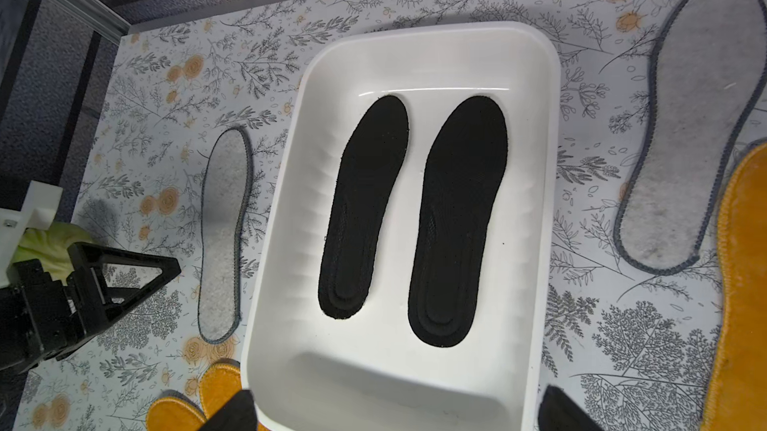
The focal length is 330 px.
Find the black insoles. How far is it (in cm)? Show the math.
Pixel: (368, 207)
Edge pixels: (330, 317), (389, 96)
Size in the image = √((389 - 330)² + (317 - 96)²) = 229 px
Real size ≈ 23.3 cm
Distance from the camera = focal length · real size / size in the image = 330 · 23.3 / 229 = 33.6 cm
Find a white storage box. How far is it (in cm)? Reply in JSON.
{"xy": [546, 227], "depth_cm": 24.3}
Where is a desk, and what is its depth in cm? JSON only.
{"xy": [634, 330], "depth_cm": 27.2}
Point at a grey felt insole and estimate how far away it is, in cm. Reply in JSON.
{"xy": [697, 125], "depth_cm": 28.5}
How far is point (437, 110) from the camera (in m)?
0.362
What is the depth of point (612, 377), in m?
0.270
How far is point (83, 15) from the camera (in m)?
0.588
